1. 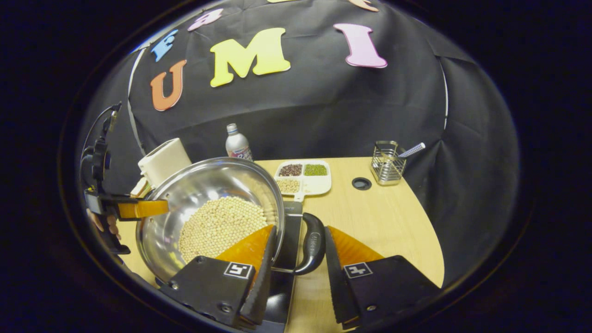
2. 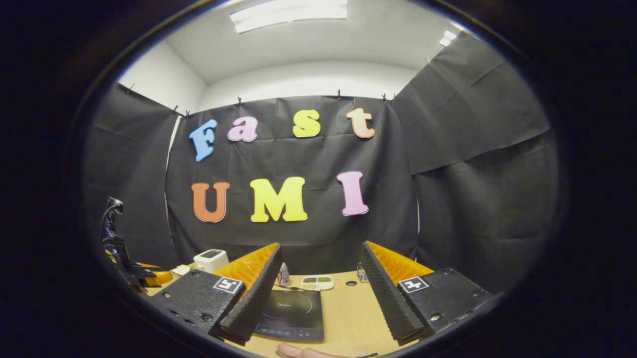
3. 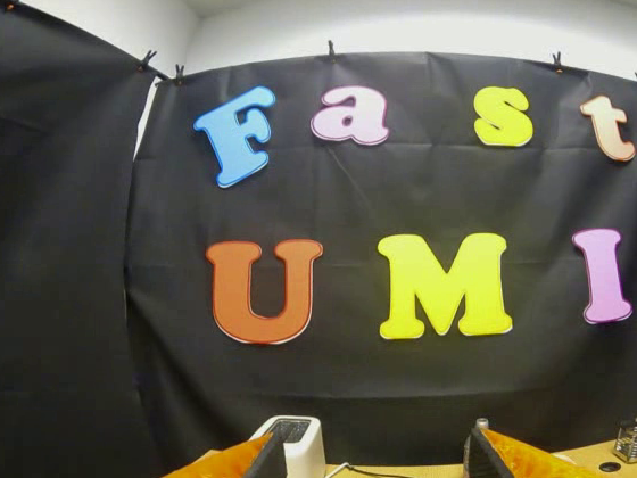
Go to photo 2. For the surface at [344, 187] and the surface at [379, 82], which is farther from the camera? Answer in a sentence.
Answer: The surface at [379, 82] sits farther back.
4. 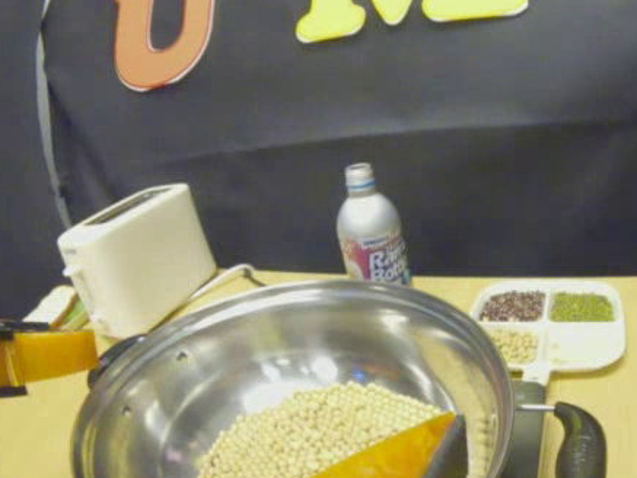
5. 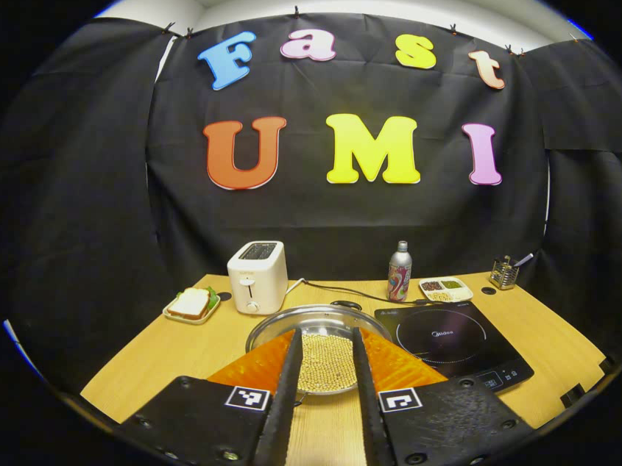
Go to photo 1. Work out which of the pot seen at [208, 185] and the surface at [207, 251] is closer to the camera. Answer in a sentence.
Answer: It looks like the surface at [207, 251] is nearer.
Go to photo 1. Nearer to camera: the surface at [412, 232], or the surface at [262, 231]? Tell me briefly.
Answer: The surface at [262, 231], I think.
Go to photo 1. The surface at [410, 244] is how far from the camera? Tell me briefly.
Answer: 7 inches from the camera.
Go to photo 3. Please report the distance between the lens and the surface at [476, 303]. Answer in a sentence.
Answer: I'd say 33 inches.
